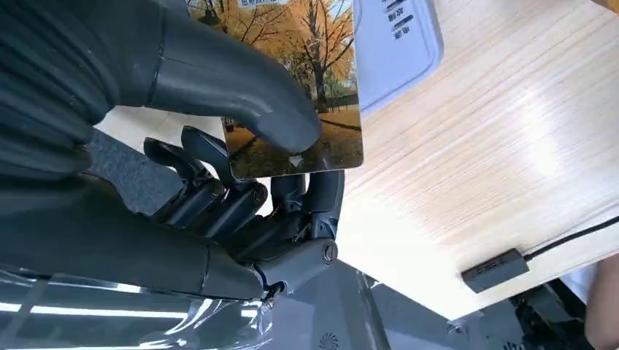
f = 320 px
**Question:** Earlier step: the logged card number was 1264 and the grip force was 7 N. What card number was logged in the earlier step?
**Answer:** The logged card number was 1264.

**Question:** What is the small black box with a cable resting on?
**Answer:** The light wooden tabletop.

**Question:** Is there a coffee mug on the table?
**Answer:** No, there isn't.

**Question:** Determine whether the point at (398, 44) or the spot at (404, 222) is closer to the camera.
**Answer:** That would be the point at (398, 44).

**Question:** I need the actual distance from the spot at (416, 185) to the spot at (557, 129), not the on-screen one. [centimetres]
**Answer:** About 11.4 cm apart.

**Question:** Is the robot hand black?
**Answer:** Yes, the robot hand is black.

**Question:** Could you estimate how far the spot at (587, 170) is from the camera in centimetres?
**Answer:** That's 29.7 cm.

